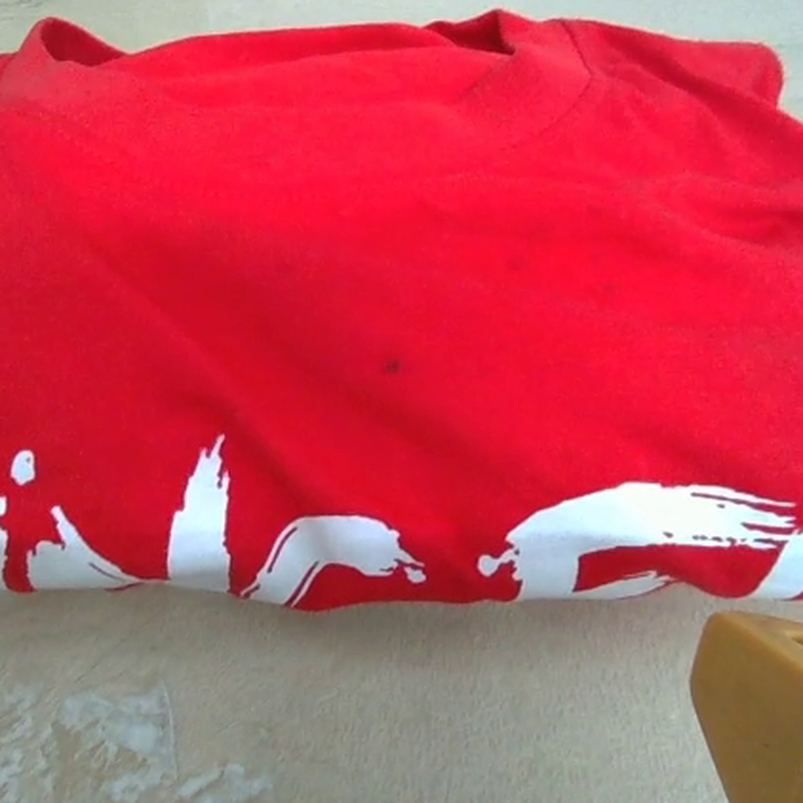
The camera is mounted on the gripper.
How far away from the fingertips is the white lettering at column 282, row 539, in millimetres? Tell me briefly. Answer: The white lettering at column 282, row 539 is located 43 mm from the end effector's fingertips.
